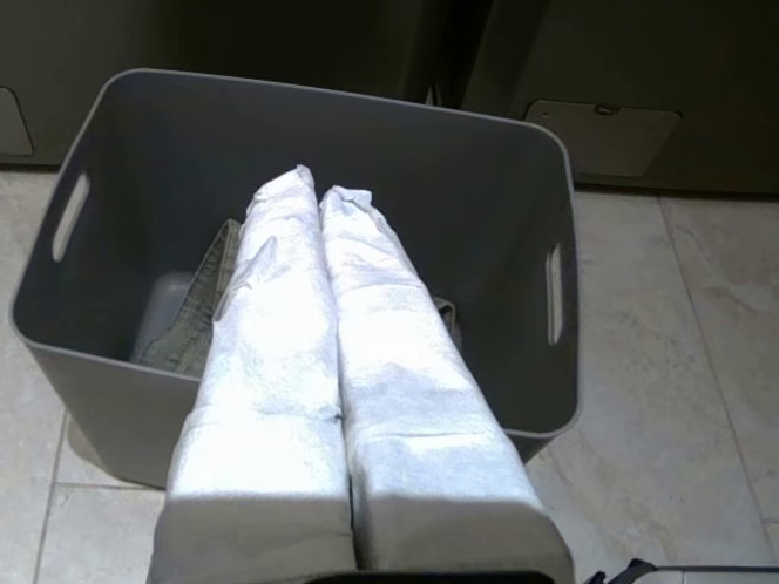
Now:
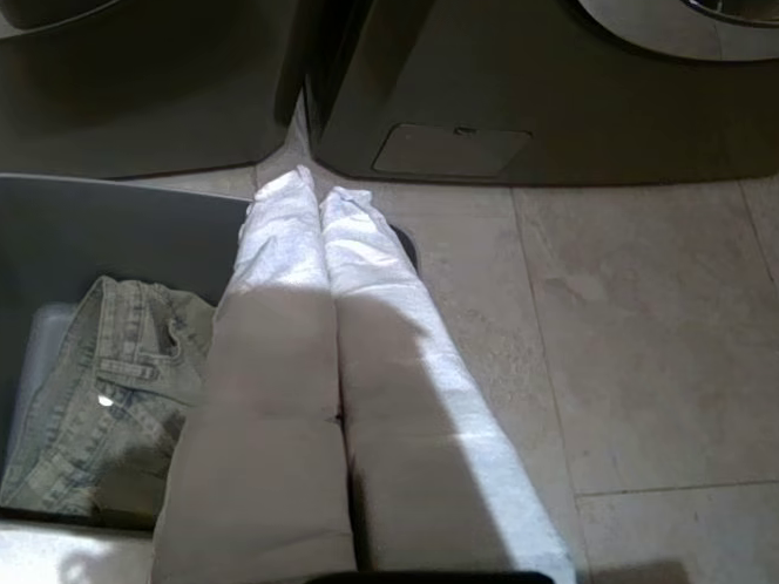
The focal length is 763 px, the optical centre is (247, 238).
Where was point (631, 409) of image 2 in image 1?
out of view
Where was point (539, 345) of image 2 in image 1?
[702, 353]
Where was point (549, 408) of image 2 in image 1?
[720, 420]
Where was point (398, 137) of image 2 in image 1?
[533, 119]
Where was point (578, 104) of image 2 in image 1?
[732, 73]
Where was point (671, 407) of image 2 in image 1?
out of view
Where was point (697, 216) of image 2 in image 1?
out of view
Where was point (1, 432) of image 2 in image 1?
hidden
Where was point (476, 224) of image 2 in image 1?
[621, 229]
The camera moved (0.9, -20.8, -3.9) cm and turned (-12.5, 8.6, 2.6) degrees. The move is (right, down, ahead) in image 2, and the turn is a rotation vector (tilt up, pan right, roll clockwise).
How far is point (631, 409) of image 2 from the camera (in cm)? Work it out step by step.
Match in image 1: out of view, so can't triangulate
Estimated depth ~ 88.5 cm
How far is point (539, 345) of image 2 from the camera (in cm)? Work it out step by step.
Match in image 1: (702, 353)
Lens distortion: small
Corrected for the turn = (702, 353) rotated by (12.5, -8.6, -2.6) degrees = (557, 166)
Parallax in y = 166 - 345 = -179 px
Pixels from centre = 166 - 238 = -72 px
Depth = (focal length * move down - pixels from centre * move ahead) / parallax = (763 * (-20.8) - (-72) * (-3.9)) / (-179) = (-15870.4 - 280.8) / (-179) = -16151.2 / (-179) = 90.2 cm
